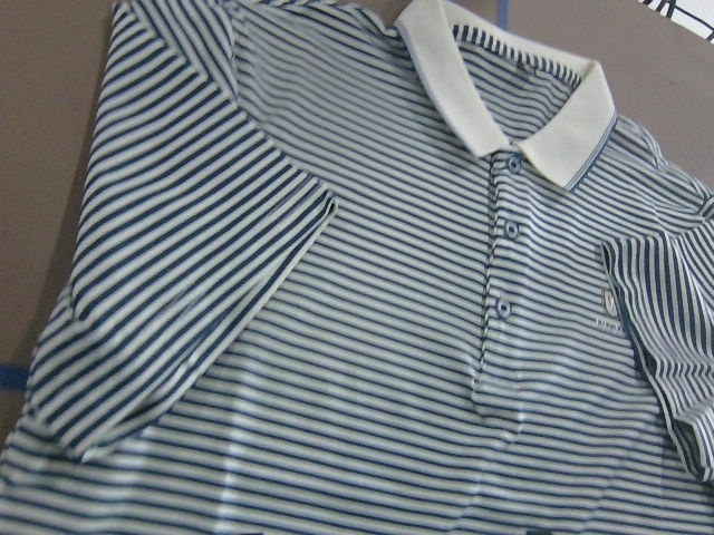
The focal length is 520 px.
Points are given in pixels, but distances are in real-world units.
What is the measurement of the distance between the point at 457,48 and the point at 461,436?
9.21 inches

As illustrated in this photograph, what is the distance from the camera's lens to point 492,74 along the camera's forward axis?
35.1 centimetres

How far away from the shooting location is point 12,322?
0.205m

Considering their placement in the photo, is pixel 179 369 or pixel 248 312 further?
pixel 248 312

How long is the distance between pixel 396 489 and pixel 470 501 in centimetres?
4.1

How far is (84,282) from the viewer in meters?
0.201

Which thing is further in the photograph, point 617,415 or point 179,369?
point 617,415

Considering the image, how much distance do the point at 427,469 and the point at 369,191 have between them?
0.148 meters

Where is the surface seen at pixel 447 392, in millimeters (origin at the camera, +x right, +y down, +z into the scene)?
(47, 64, 271)

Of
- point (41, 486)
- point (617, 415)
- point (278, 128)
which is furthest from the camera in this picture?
point (617, 415)

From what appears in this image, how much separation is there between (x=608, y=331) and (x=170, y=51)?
0.992 feet

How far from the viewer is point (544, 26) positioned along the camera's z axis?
39.8cm

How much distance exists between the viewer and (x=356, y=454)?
0.243 meters

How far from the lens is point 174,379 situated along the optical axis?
8.27 inches

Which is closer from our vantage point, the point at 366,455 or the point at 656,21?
the point at 366,455

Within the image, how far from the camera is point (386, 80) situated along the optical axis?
0.317 meters

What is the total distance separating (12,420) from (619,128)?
40.8 cm

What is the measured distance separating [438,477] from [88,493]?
0.155 m

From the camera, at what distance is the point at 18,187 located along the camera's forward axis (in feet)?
0.712

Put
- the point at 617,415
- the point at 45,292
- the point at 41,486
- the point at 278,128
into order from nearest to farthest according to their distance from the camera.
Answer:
the point at 41,486 → the point at 45,292 → the point at 278,128 → the point at 617,415

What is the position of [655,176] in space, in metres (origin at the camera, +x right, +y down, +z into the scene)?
(0.226, -0.071, 0.393)

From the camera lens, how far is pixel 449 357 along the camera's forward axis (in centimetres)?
27.7

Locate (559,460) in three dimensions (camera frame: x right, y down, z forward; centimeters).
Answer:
(11.1, 10.5, 28.5)
